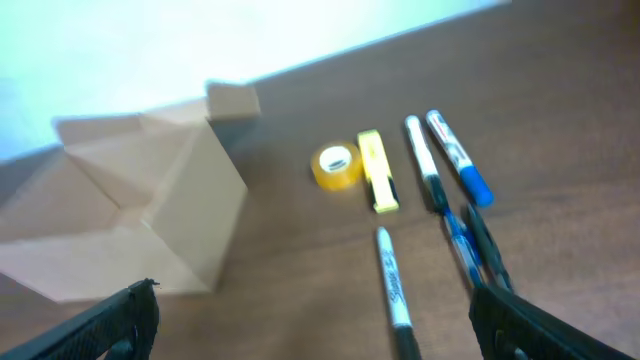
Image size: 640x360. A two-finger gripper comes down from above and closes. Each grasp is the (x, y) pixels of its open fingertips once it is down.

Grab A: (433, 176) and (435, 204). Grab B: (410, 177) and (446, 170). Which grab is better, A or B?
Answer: B

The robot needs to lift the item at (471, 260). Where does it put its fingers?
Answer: [[415, 195], [453, 184]]

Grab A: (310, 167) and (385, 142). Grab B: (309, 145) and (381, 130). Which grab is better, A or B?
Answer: A

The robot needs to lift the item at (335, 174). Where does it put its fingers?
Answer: [[310, 176], [390, 156]]

